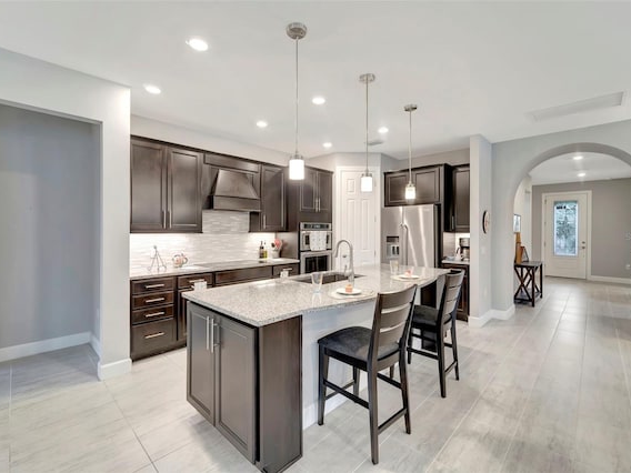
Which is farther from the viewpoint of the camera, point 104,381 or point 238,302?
point 104,381

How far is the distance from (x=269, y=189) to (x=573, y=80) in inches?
146

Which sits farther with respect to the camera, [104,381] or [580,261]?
[580,261]

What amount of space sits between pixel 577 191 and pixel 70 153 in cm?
1106

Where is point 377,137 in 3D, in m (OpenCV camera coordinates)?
(0.91, -1.47, 4.60)

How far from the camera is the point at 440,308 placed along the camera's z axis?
2.65m

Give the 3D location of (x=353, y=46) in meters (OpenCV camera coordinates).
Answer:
(0.28, -1.42, 2.32)

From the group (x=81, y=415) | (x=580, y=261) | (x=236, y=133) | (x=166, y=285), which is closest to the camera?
(x=81, y=415)

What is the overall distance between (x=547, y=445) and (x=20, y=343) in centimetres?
487

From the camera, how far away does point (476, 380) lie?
293 centimetres

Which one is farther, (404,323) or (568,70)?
(568,70)

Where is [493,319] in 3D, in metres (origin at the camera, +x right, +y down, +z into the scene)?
(2.77, 1.29, 4.87)

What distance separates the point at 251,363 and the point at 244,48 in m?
2.24

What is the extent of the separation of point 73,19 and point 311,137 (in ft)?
9.93

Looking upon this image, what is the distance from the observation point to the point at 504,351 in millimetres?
3626

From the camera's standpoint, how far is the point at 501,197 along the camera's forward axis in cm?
480

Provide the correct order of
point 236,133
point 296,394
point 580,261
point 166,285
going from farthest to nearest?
point 580,261, point 236,133, point 166,285, point 296,394

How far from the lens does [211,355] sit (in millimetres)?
2028

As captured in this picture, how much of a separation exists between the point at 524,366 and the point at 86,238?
5.16 m

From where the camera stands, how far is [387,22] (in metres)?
2.06

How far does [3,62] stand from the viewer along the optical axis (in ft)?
7.80

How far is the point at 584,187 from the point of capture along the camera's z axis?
8.41 meters

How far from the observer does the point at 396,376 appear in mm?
2860
